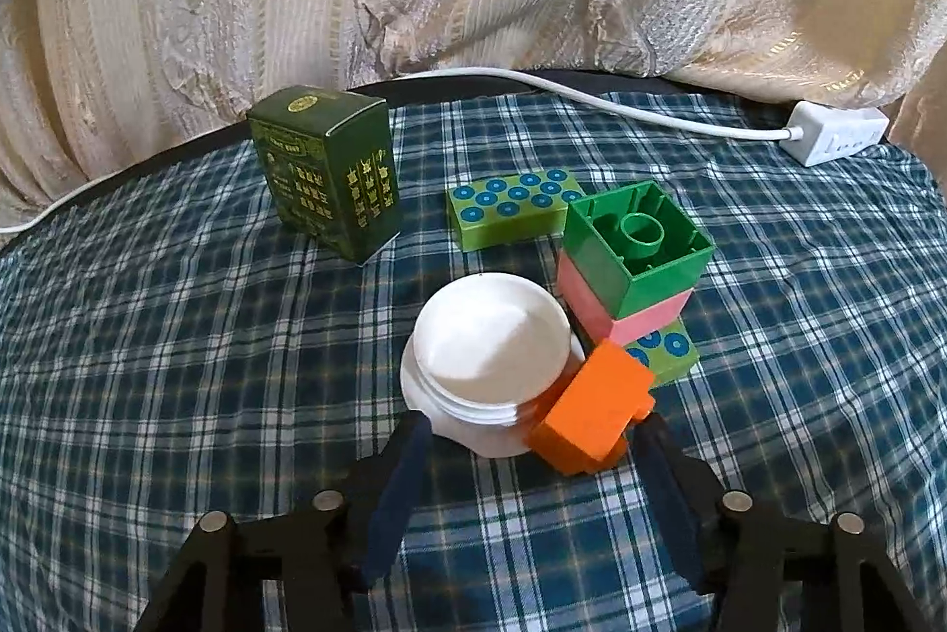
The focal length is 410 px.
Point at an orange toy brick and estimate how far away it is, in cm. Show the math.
Location: (580, 435)
Edge pixels: (565, 390), (622, 433)
Size in the image = √((622 - 565)² + (433 - 390)²) = 71 px
Actual size ≈ 1.9 cm
Depth = focal length · actual size / size in the image = 410 · 1.9 / 71 = 11.0 cm
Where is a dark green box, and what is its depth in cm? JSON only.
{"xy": [321, 144], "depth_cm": 12.0}
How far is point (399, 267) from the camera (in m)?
0.17
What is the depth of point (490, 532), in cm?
11.2
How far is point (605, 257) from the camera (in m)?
0.10
